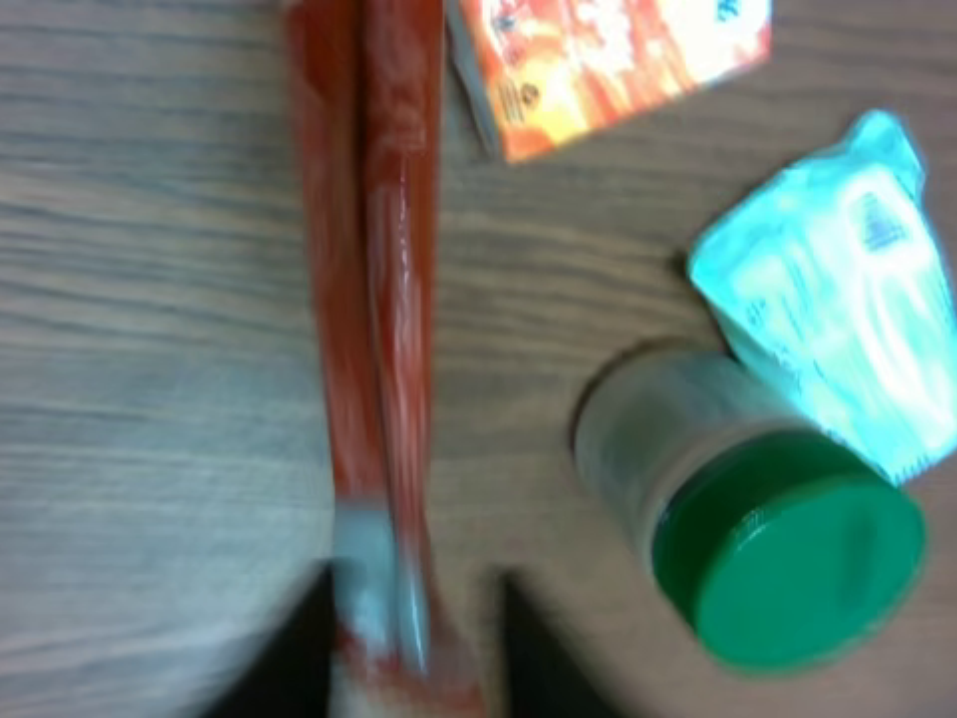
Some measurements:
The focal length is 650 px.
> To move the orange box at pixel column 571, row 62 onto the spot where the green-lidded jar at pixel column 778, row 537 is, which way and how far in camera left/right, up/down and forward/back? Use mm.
right by 51; down by 115; forward by 1
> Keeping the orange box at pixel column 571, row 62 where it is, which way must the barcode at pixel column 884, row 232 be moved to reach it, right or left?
left
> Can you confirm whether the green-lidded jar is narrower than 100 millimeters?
yes
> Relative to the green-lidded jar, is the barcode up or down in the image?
up
